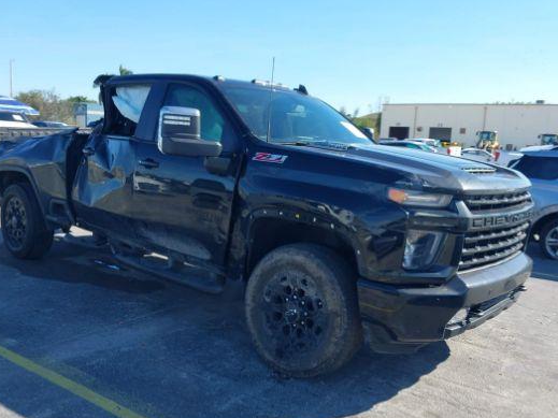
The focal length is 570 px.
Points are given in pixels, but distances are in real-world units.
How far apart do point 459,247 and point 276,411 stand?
1493 millimetres

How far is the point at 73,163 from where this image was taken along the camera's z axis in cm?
593

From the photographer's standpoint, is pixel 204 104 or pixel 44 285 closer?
pixel 204 104

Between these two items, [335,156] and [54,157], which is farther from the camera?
[54,157]

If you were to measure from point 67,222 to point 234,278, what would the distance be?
2539 mm

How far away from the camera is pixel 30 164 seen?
636cm

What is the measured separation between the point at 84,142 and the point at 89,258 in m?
1.72

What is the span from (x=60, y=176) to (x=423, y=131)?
57310 millimetres

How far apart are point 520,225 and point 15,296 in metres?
4.56

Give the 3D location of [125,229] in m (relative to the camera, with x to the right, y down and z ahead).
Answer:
(-1.40, 0.19, 5.24)

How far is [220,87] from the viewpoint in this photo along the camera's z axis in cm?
467

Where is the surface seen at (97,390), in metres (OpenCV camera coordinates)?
(-1.16, 1.16, 3.66)

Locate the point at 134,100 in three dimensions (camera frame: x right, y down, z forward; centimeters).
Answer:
(-135, -102, 541)

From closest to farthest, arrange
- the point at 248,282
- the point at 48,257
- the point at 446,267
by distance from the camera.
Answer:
the point at 446,267 → the point at 248,282 → the point at 48,257

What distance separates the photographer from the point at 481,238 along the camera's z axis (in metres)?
3.68

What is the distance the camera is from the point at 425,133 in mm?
60056

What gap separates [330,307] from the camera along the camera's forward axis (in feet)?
12.0

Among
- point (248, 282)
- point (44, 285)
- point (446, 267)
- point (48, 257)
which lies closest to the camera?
point (446, 267)

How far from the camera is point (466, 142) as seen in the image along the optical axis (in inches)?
2290

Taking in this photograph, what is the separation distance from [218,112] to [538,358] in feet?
10.5

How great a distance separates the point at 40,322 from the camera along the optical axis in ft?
15.8

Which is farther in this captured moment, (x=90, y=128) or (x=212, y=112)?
(x=90, y=128)

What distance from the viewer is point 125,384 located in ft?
12.4
